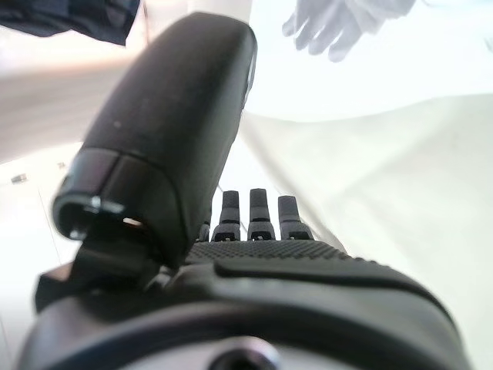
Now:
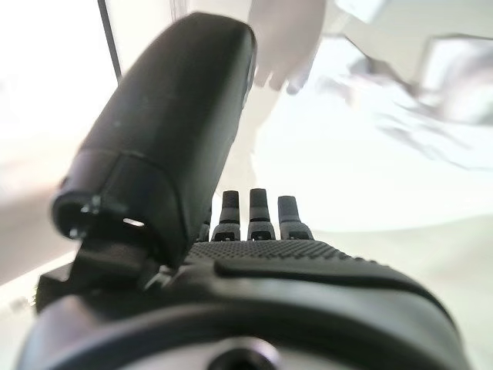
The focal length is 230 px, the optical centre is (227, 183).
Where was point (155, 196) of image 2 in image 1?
on the gripper
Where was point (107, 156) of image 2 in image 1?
on the gripper
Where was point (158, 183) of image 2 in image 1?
on the gripper
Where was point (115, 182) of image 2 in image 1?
on the gripper
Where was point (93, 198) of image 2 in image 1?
on the gripper
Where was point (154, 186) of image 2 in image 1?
on the gripper
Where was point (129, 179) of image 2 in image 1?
on the gripper
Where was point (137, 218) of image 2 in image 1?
on the gripper
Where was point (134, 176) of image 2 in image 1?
on the gripper
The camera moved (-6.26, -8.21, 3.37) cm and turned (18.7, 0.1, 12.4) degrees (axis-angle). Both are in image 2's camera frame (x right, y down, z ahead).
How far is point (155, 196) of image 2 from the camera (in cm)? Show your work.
Match in image 1: it moves with the camera, so can't triangulate
Depth by eye: about 4.8 cm
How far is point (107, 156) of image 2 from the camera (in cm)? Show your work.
Match in image 1: it moves with the camera, so can't triangulate
Depth by eye: about 4.8 cm
